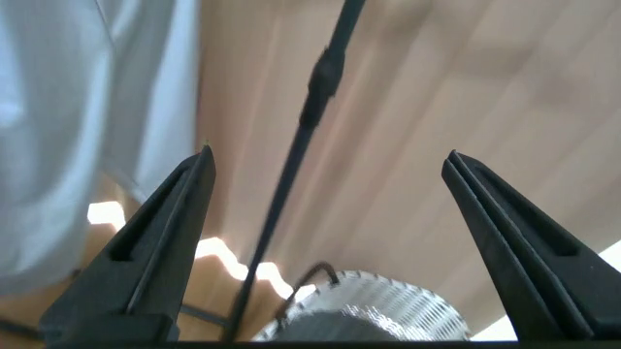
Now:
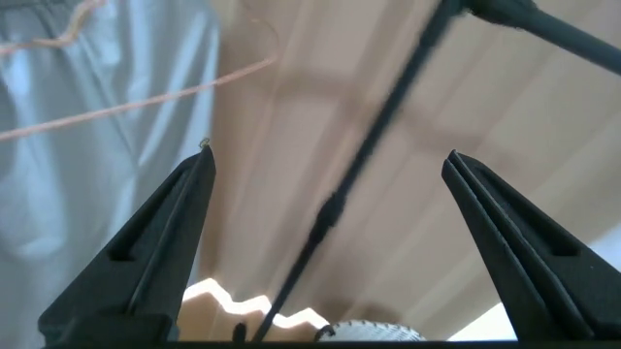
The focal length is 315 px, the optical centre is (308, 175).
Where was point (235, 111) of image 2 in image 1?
[234, 0]
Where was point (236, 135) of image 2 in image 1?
[236, 34]
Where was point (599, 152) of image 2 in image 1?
out of view
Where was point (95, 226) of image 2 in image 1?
[60, 113]
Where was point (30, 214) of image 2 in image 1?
out of view
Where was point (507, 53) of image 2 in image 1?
out of view
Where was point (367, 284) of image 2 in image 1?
[389, 252]
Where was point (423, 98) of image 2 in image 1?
out of view
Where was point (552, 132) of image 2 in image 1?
out of view
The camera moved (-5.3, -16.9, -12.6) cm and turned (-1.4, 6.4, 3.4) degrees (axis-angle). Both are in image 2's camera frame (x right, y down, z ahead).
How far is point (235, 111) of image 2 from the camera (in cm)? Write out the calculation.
In image 1: (234, 0)
Lens distortion: small
With the camera's turn undone = (234, 0) rotated by (1.4, -6.4, -3.4) degrees = (183, -11)
Disparity in y = -11 − 111 = -122 px
Pixels from centre = -11 − 175 = -186 px
Depth = (focal length × move down − pixels from centre × move ahead) / disparity = (315 × (-16.9) − (-186) × (-12.6)) / (-122) = (-5323.5 − 2343.6) / (-122) = -7667.1 / (-122) = 62.8 cm
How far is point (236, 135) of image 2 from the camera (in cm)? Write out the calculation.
In image 1: (236, 34)
Lens distortion: small
With the camera's turn undone = (236, 34) rotated by (1.4, -6.4, -3.4) degrees = (188, 25)
Disparity in y = 25 − 135 = -110 px
Pixels from centre = 25 − 175 = -150 px
Depth = (focal length × move down − pixels from centre × move ahead) / disparity = (315 × (-16.9) − (-150) × (-12.6)) / (-110) = (-5323.5 − 1890) / (-110) = -7213.5 / (-110) = 65.6 cm
